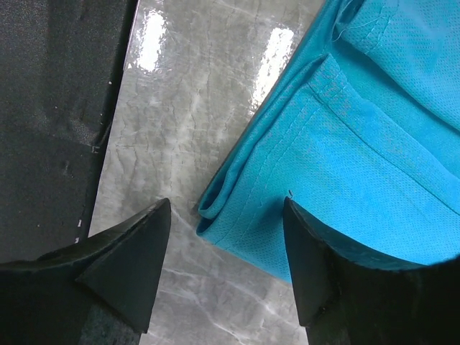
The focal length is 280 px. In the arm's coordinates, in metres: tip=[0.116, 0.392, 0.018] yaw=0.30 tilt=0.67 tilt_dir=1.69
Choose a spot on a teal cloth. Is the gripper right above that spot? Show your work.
Teal cloth: at (353, 136)
Going straight down, the gripper lands at: (225, 206)
Error right in the image: about 0.071 m
Error up in the image: about 0.034 m
Image right, in the arm's axes = (cos(yaw), sin(yaw)) = (cos(0.30), sin(0.30)) = (0.955, 0.296)
Image up, in the arm's axes = (-sin(yaw), cos(yaw)) = (-0.296, 0.955)
Move = error right * image right + error up * image up = 0.071 * (0.955, 0.296) + 0.034 * (-0.296, 0.955) = (0.058, 0.053) m
New position = tip + move = (0.116, 0.392) + (0.058, 0.053) = (0.174, 0.445) m
Length of the move = sqrt(0.058^2 + 0.053^2) = 0.079 m
Lined up (within 0.02 m)? 0.079 >= 0.02, so no
